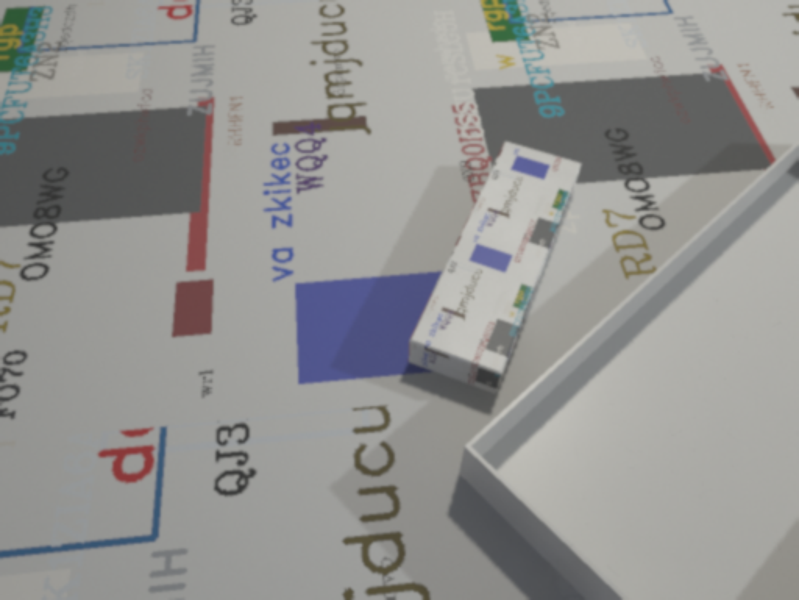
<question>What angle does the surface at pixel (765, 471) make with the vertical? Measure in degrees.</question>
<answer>90</answer>
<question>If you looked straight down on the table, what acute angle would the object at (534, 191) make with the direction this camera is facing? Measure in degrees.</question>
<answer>22</answer>
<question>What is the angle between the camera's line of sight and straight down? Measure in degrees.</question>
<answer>34</answer>
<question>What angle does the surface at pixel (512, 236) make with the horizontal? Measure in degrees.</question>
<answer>0</answer>
